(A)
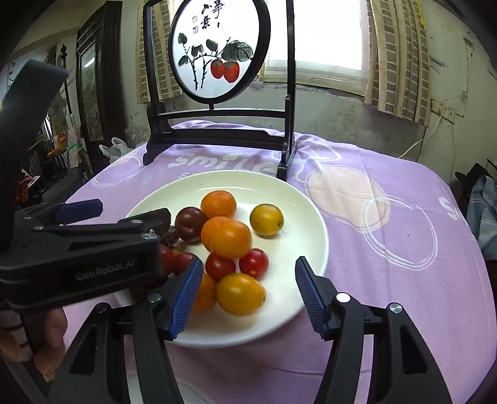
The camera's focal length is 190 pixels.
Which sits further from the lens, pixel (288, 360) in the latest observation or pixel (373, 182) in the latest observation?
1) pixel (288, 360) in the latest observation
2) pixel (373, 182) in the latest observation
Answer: 2) pixel (373, 182) in the latest observation
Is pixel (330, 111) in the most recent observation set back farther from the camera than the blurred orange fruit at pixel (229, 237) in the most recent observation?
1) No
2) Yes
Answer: 2) Yes
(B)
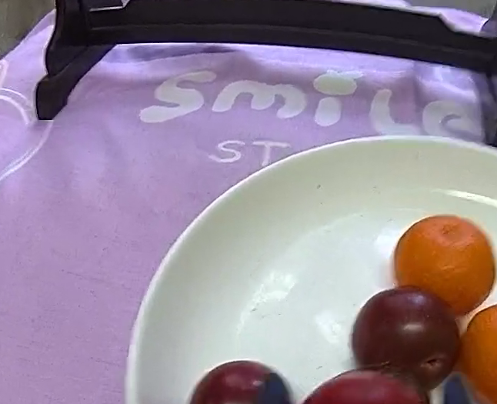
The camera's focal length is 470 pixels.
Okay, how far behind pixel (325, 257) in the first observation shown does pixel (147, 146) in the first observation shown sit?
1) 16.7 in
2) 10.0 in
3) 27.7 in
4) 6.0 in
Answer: 2) 10.0 in
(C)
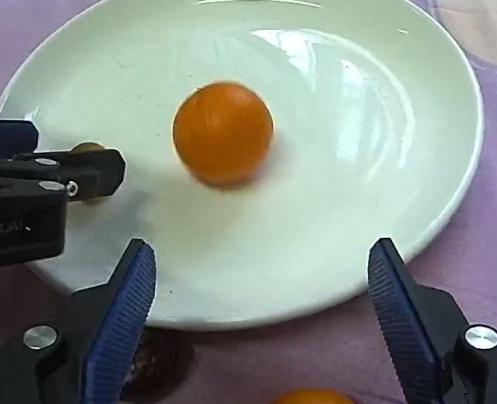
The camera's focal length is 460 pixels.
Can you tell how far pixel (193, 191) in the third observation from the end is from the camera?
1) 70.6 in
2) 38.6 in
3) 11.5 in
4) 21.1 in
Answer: 3) 11.5 in
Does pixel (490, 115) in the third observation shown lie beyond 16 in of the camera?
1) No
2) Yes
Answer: 1) No
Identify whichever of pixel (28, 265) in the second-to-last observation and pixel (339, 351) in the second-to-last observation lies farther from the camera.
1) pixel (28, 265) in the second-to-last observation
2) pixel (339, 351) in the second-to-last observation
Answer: 1) pixel (28, 265) in the second-to-last observation
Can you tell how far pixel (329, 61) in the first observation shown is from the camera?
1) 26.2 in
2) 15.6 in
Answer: 1) 26.2 in
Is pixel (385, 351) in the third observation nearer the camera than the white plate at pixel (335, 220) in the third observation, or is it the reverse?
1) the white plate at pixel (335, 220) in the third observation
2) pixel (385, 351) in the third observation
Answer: 2) pixel (385, 351) in the third observation
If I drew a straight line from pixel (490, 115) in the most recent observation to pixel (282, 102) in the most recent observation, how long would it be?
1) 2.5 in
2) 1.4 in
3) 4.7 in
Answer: 3) 4.7 in
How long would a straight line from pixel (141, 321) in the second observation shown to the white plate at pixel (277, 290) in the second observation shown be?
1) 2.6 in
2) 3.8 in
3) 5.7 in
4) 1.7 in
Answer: 1) 2.6 in
